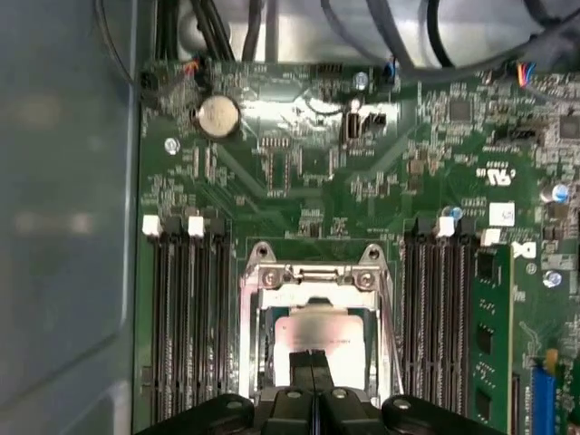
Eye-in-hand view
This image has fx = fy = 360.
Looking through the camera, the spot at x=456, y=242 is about 175 millimeters away.
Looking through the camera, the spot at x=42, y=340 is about 113 millimeters away.
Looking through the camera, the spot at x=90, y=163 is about 140 millimeters away.
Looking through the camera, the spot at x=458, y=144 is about 183 millimeters away.
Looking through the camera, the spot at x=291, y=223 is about 181 millimeters away.
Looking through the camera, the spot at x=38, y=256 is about 111 millimeters away.
